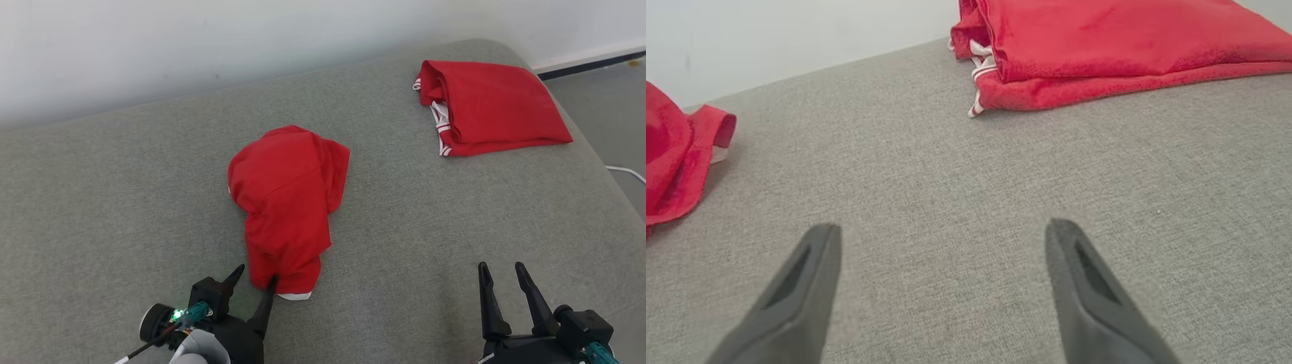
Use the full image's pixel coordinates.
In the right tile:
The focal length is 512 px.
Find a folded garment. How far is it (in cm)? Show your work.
Position in the image: (1117, 33)
Opposite edges: (953, 49), (1271, 22)
Apparent span = sqrt((1271 - 953)**2 + (49 - 22)**2) = 319 px
Actual span ~ 21.9 cm
Distance = focal length * actual span / apparent span = 512 * 21.9 / 319 = 35.1 cm
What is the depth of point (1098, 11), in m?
0.346
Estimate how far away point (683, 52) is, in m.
0.572
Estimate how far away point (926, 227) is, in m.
0.244
